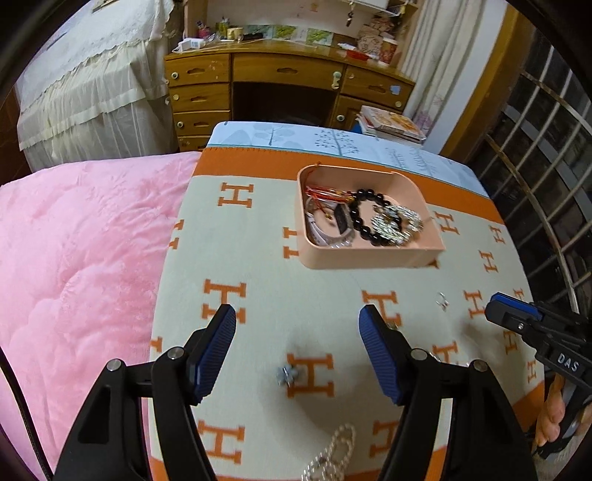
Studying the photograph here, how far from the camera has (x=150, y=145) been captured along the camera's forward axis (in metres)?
0.948

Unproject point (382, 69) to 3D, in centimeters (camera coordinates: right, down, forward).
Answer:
(40.4, -84.3, 74.3)

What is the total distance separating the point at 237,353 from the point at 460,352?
27.5 cm

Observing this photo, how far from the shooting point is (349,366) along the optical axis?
204mm

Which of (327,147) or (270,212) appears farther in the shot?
(327,147)

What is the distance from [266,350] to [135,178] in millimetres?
534

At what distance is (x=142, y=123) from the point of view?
81.9 centimetres

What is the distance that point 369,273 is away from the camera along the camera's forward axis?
0.261 metres

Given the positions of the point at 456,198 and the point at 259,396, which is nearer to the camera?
the point at 259,396

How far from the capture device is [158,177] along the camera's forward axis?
0.465 meters

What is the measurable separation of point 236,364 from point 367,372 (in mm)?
131

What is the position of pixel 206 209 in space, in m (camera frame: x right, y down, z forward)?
(-0.115, -0.054, 0.280)

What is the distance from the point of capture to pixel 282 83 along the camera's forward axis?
81.8cm

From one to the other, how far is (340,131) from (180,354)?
1.588 feet

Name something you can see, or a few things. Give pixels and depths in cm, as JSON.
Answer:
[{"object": "orange-and-cream blanket", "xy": [237, 255], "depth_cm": 25.2}, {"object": "pink tray", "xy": [370, 255], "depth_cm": 23.7}]

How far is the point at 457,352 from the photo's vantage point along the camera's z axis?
0.217 meters

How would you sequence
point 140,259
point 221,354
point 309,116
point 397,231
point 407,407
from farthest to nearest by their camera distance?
point 309,116, point 140,259, point 397,231, point 221,354, point 407,407

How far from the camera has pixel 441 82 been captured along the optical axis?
0.658 m
